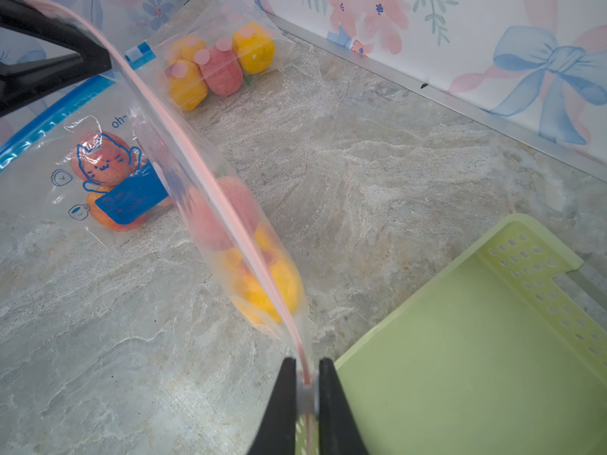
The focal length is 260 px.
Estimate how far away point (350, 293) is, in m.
0.318
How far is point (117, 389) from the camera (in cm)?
31.0
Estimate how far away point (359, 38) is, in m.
0.435
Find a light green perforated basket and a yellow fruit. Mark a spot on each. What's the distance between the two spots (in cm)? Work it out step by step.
Light green perforated basket: at (489, 370), depth: about 27.7 cm
Yellow fruit: at (254, 48), depth: about 39.1 cm
Difference across the image: about 48.9 cm
Depth difference = 39.1 - 27.7 = 11.4 cm
Distance = sqrt(difference across the image^2 + depth difference^2) = sqrt(48.9^2 + 11.4^2) = 50.2 cm
